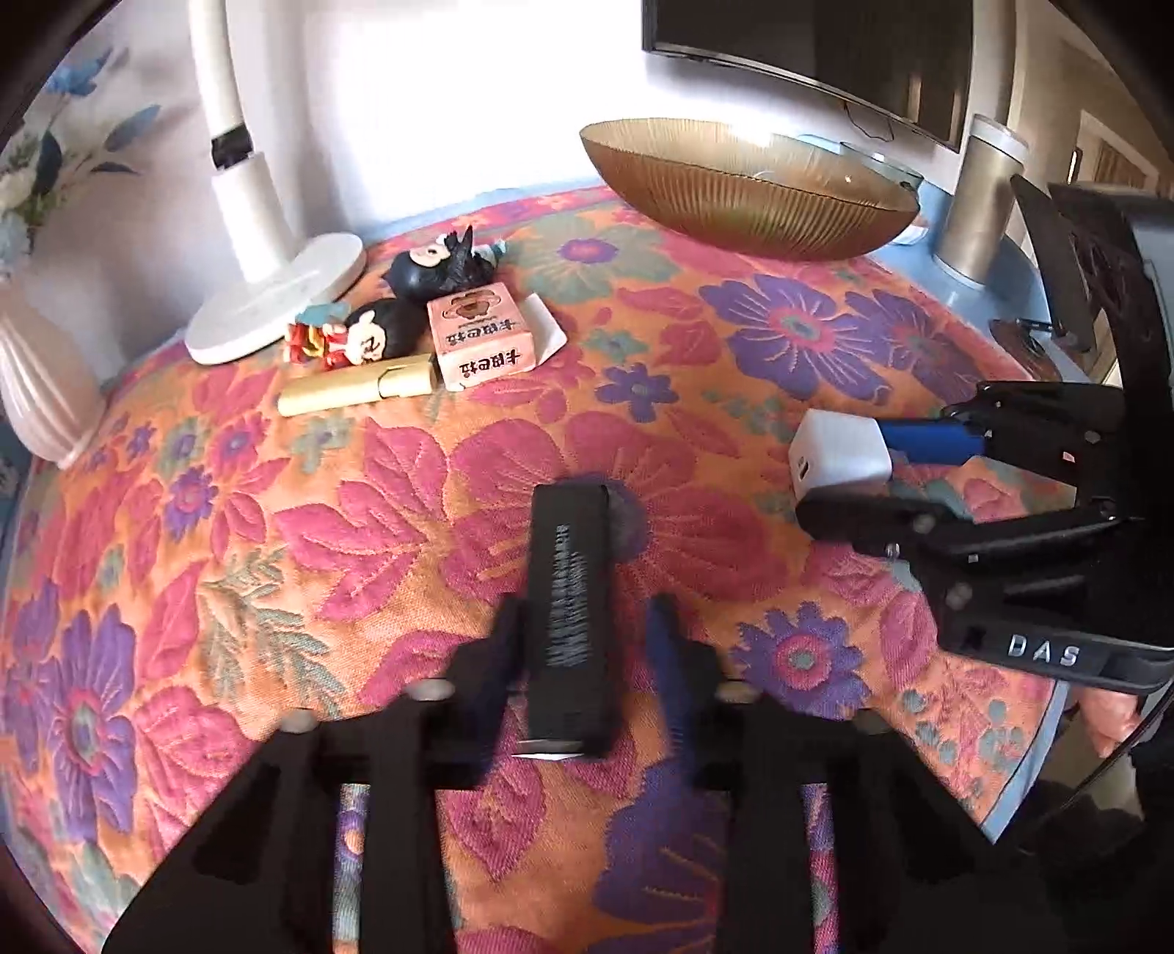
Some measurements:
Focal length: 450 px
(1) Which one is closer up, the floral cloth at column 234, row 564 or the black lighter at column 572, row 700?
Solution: the black lighter
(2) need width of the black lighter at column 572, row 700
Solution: 2.1 centimeters
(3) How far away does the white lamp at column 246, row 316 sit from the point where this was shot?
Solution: 22.5 centimeters
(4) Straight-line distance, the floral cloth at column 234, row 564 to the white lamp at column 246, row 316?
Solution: 19.4 centimeters
